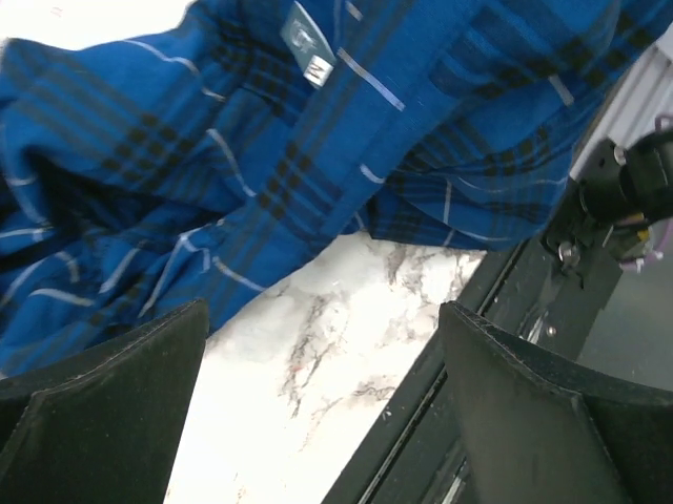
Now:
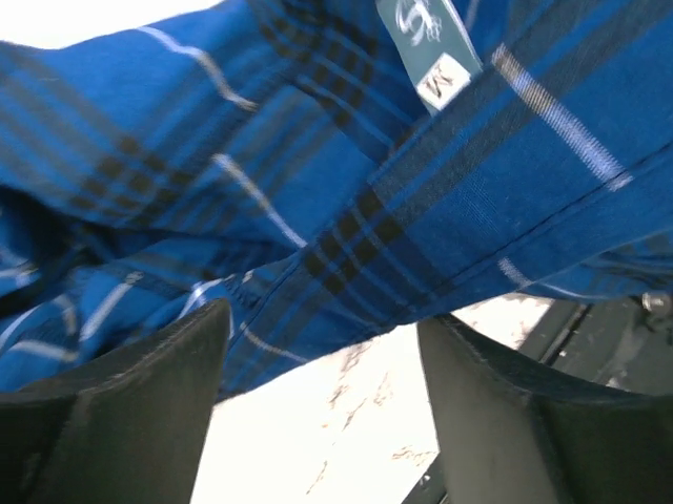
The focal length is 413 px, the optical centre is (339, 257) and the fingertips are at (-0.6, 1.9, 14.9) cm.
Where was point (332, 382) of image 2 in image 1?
[300, 332]
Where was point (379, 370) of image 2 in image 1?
[339, 318]
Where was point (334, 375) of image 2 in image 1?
[302, 325]
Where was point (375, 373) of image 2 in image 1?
[336, 321]
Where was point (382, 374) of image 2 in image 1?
[342, 322]
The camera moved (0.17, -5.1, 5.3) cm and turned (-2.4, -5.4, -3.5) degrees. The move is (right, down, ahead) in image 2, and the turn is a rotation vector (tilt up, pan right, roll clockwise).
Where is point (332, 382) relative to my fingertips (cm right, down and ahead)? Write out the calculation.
Match in image 1: (300, 332)
Lens distortion: small
With the camera's turn undone = (300, 332) rotated by (2.4, 5.4, 3.5) degrees = (335, 313)
Disparity in y = 313 - 382 = -69 px
Pixels from centre = 313 - 257 = 56 px
Depth = (focal length × move down - pixels from centre × move ahead) / disparity = (413 × (-5.1) - 56 × 5.3) / (-69) = (-2106.3 - 296.8) / (-69) = -2403.1 / (-69) = 34.8 cm
Right of the camera = (x - centre x) × depth / focal length = (332 - 339) × 34.8 / 413 = -0.6 cm
Down from the camera = (y - centre y) × depth / focal length = (382 - 257) × 34.8 / 413 = 10.5 cm
From the fingertips = (right, down, depth) - fingertips = (-0.6, 10.5, 34.8) - (-0.6, 1.9, 14.9) = (0.0, 8.6, 19.9) cm
Between the fingers? no
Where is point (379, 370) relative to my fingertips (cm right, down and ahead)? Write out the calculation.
Match in image 1: (339, 318)
Lens distortion: small
With the camera's turn undone = (339, 318) rotated by (2.4, 5.4, 3.5) degrees = (375, 302)
Disparity in y = 302 - 370 = -68 px
Pixels from centre = 302 - 257 = 45 px
Depth = (focal length × move down - pixels from centre × move ahead) / disparity = (413 × (-5.1) - 45 × 5.3) / (-68) = (-2106.3 - 238.5) / (-68) = -2344.8 / (-68) = 34.5 cm
Right of the camera = (x - centre x) × depth / focal length = (379 - 339) × 34.5 / 413 = 3.3 cm
Down from the camera = (y - centre y) × depth / focal length = (370 - 257) × 34.5 / 413 = 9.4 cm
From the fingertips = (right, down, depth) - fingertips = (3.3, 9.4, 34.5) - (-0.6, 1.9, 14.9) = (3.9, 7.5, 19.6) cm
Between the fingers? no
